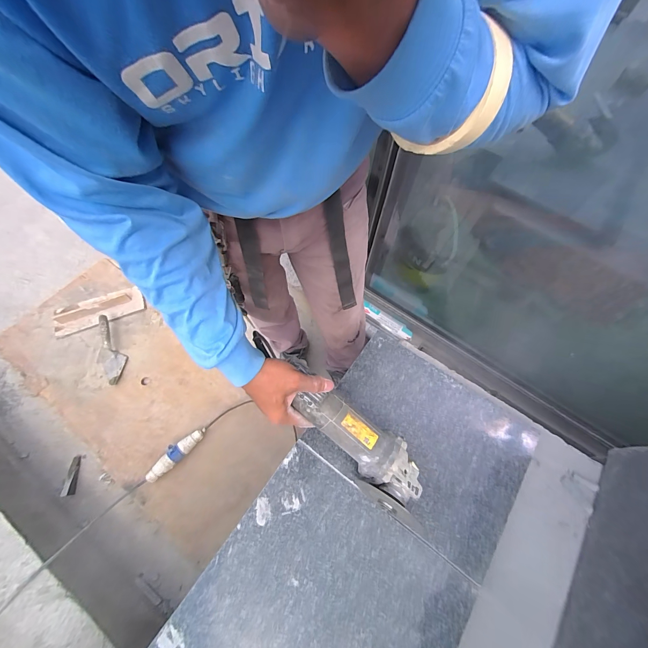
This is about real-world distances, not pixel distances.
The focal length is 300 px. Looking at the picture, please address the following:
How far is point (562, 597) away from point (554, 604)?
0.017 m

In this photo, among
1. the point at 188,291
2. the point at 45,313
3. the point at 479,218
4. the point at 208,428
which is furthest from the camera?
the point at 45,313

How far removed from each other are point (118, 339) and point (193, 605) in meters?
1.062

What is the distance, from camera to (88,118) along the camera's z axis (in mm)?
203

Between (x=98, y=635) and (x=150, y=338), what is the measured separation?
0.866m

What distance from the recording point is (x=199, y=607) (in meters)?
0.413

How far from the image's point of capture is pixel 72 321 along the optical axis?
1.226 metres

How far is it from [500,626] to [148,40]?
30.47 inches

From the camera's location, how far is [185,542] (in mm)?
936

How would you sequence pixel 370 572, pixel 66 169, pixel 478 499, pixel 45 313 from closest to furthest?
pixel 66 169 → pixel 370 572 → pixel 478 499 → pixel 45 313

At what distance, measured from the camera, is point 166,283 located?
0.319 m

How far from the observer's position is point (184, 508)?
3.181 ft

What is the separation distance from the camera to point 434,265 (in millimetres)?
868

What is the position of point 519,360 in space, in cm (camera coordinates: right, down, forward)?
(56.6, 10.6, 87.6)

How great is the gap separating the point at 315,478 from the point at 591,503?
47.2 centimetres

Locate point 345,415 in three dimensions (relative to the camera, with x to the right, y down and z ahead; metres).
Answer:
(0.030, 0.128, 0.426)

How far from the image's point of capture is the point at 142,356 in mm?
1196

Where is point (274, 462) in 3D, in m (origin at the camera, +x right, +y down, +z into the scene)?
(-0.172, 0.483, 1.060)

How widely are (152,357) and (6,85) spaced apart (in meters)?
1.169

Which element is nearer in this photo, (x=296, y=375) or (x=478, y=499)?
(x=296, y=375)

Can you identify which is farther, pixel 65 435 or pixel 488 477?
pixel 65 435

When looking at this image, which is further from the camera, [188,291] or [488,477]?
[488,477]

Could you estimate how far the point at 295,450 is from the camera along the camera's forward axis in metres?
0.498
